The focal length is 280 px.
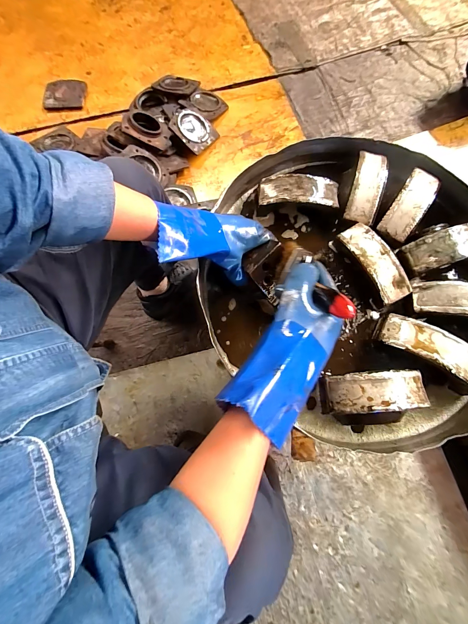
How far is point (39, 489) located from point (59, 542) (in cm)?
3.5

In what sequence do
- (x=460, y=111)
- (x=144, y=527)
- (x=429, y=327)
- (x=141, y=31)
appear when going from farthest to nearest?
1. (x=141, y=31)
2. (x=460, y=111)
3. (x=429, y=327)
4. (x=144, y=527)

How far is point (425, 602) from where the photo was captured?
71.3cm

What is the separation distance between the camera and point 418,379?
46.1 cm

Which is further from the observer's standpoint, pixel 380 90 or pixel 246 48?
pixel 246 48

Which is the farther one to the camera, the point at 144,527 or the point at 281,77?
the point at 281,77

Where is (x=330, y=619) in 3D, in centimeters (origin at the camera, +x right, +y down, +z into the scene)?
(23.3, 72.5, 72.8)

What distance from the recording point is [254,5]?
143.2cm

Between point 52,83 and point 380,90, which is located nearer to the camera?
point 380,90

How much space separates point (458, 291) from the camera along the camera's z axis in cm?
47.4

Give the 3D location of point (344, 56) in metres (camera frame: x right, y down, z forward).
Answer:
(0.527, -1.215, 1.220)

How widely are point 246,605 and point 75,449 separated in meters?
0.238

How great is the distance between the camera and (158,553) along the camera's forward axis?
247 mm

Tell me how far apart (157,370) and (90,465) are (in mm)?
638

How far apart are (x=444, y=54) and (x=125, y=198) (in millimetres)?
1810

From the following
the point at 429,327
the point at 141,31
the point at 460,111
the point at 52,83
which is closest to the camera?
the point at 429,327

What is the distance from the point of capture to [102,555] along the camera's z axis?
243 millimetres

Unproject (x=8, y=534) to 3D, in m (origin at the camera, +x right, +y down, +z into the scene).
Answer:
(-0.133, 0.131, 0.187)

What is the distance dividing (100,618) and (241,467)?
133mm

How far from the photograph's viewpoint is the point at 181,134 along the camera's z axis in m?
1.038

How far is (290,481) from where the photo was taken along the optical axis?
2.551 ft

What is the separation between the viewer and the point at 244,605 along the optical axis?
302 millimetres

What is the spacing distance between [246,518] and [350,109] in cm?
142.3
